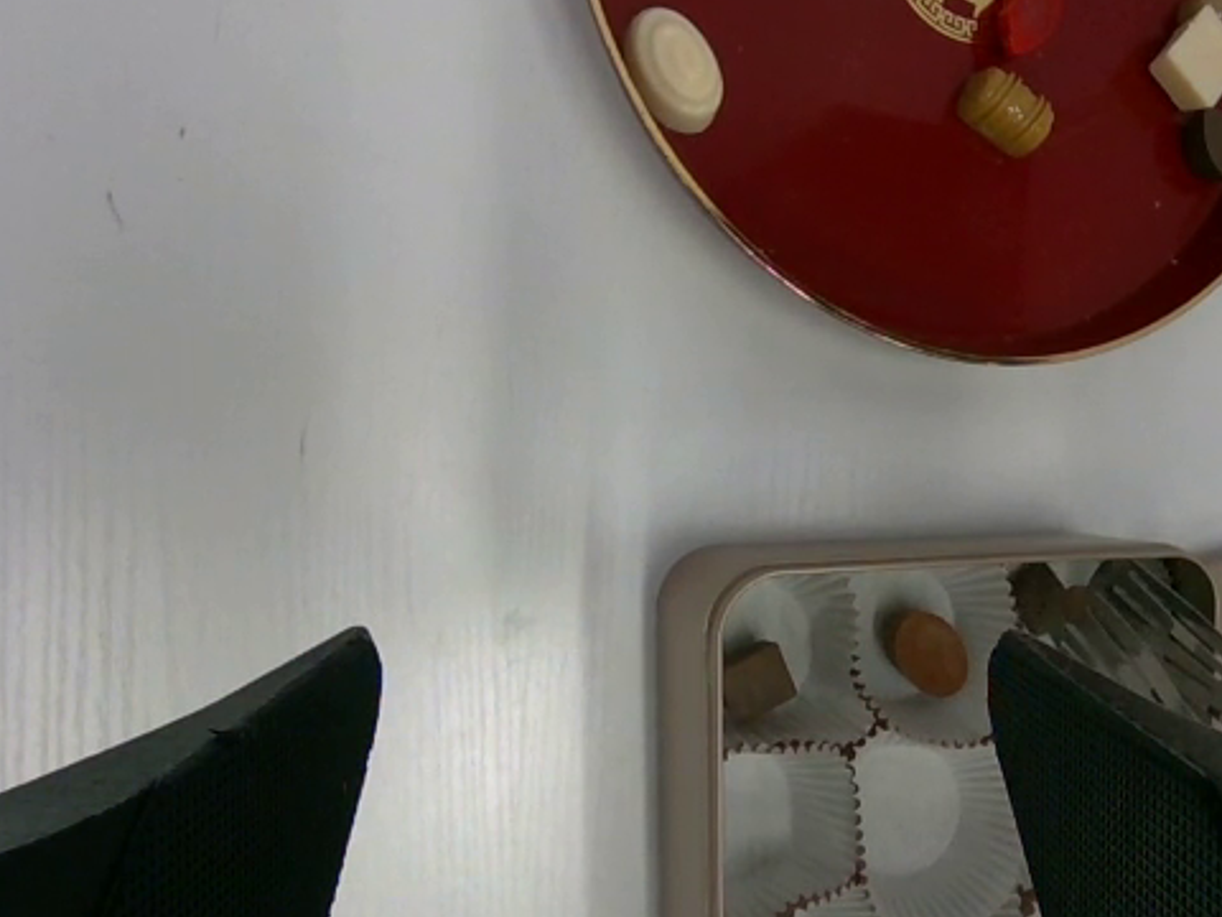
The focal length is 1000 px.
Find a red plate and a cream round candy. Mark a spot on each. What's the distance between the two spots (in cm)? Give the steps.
Red plate: at (836, 161), depth ≈ 33.8 cm
Cream round candy: at (665, 47), depth ≈ 30.6 cm
Offset across the image ≈ 6.1 cm
Depth offset = 33.8 - 30.6 = 3.2 cm
Total distance = √(offset across the image² + depth offset²) = √(6.1² + 3.2²) = 6.9 cm
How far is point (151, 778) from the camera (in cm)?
9.0
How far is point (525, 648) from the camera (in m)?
0.32
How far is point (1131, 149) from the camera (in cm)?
37.3
